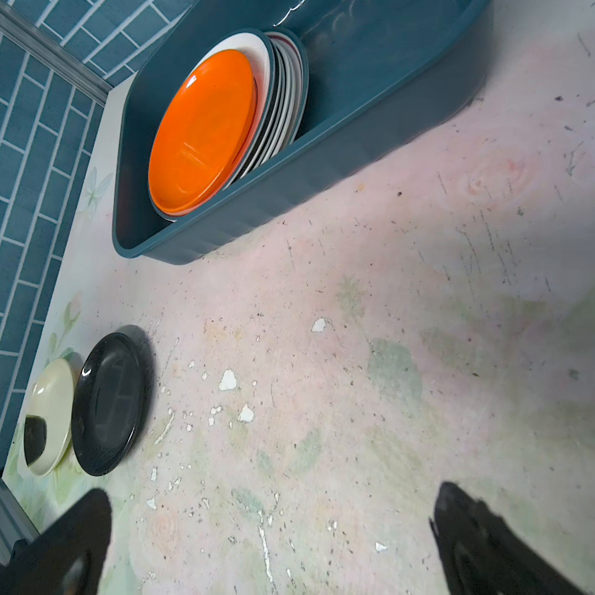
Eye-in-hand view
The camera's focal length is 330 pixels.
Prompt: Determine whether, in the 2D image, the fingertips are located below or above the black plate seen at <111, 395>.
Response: Below.

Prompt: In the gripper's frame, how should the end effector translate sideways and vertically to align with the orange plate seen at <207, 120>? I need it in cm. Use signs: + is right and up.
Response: (-5.4, 9.6)

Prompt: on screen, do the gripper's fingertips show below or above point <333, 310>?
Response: Below.

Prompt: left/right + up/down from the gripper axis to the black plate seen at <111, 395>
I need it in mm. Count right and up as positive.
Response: (-181, -177)

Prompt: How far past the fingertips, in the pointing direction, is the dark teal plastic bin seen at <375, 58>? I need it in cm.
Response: 27.7

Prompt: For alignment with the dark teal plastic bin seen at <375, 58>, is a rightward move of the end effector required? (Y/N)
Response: Y.

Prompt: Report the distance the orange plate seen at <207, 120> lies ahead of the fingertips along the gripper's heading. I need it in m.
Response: 0.316

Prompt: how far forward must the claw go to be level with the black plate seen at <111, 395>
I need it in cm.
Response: 25.6

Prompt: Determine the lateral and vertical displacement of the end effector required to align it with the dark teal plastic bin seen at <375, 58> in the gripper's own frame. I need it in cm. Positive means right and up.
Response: (9.6, 13.8)

